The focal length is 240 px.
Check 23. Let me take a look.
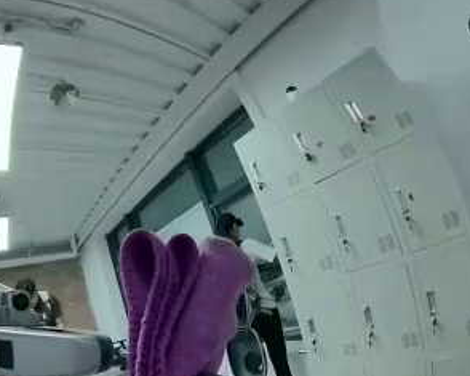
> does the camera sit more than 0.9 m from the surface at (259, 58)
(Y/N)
Y
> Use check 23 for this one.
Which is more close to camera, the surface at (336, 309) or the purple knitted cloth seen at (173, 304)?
the purple knitted cloth seen at (173, 304)
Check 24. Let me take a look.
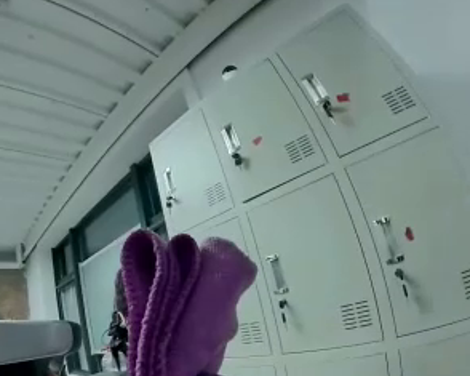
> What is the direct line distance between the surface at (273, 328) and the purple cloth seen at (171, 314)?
0.66 m
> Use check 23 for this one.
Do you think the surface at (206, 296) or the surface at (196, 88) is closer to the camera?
the surface at (206, 296)
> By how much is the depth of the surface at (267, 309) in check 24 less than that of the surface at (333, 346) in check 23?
0.46 m
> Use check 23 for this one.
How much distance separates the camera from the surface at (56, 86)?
1.32 m
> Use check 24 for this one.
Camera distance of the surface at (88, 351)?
2.34 m
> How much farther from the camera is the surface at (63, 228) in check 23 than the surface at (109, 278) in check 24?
1.41 m
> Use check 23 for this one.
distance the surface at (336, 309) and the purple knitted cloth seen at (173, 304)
1.31 m
